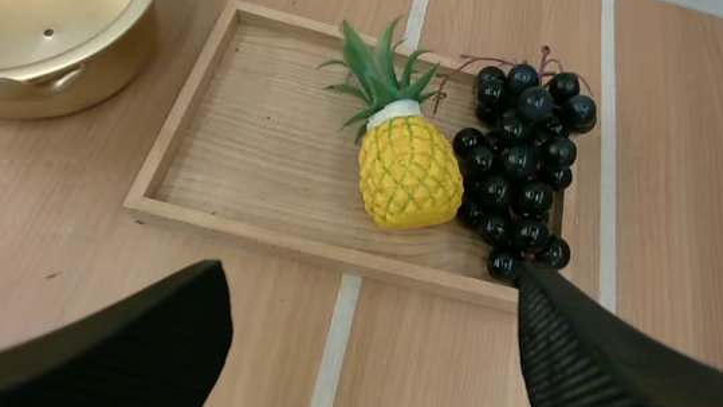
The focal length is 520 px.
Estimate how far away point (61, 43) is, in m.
0.341
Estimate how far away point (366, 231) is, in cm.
32.1
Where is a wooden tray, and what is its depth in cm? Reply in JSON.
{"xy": [251, 164], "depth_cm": 32.6}
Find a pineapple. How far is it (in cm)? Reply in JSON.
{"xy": [409, 168], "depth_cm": 28.3}
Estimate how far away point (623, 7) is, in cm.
46.8
